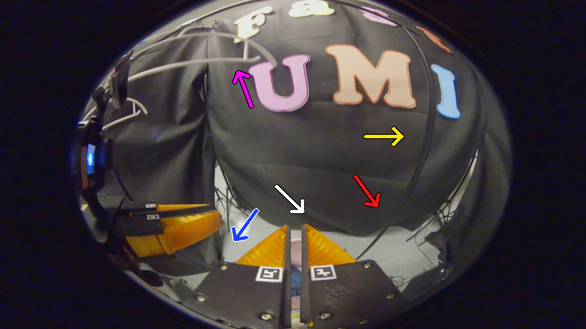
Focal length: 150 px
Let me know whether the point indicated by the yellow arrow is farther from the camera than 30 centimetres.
Yes.
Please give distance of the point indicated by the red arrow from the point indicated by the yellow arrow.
45.1 centimetres.
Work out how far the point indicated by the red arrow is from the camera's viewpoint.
69.9 centimetres.
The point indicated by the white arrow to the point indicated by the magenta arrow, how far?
99.6 centimetres.
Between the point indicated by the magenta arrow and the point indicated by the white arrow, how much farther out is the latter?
33.2 centimetres.
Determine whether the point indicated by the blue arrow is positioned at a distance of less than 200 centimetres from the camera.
Yes.
